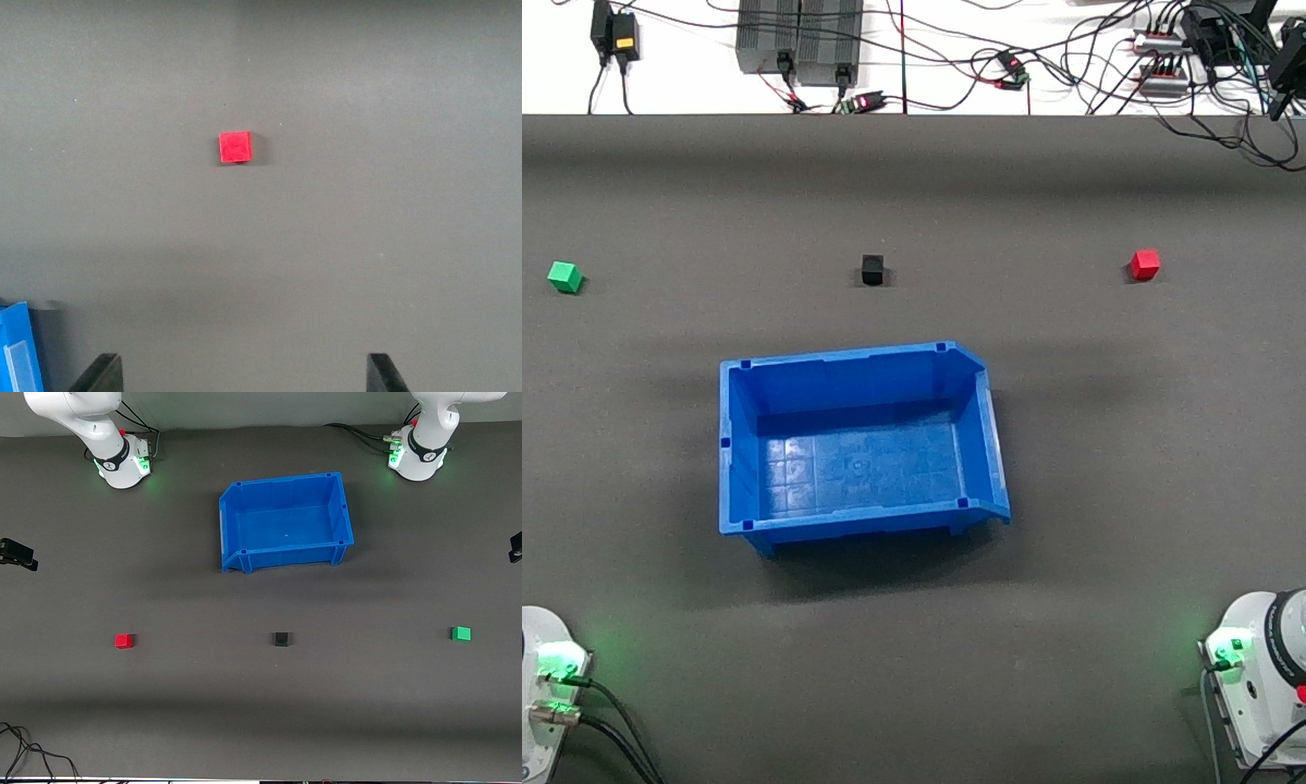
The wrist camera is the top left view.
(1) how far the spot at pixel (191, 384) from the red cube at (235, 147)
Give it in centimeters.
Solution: 35.6
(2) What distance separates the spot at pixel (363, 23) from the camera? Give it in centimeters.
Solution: 52.1
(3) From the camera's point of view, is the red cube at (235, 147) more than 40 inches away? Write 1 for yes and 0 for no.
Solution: 0
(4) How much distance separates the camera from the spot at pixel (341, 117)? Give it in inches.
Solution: 21.2
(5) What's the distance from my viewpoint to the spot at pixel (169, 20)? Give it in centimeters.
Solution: 53.3
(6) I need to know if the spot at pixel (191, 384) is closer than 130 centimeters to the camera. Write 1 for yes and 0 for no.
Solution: 1
